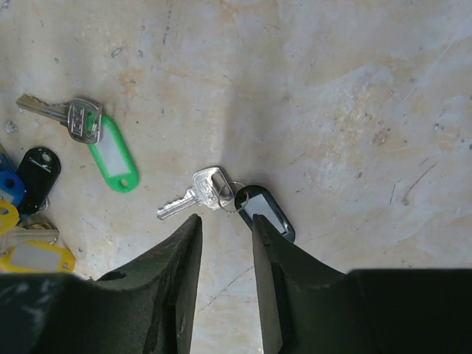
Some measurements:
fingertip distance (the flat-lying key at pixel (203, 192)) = 30 millimeters
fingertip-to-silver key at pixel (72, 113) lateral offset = 87 millimeters left
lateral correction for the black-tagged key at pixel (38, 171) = 118 millimeters left
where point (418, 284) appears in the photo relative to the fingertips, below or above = below
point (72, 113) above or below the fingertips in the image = above
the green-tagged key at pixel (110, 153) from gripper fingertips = 80 millimeters
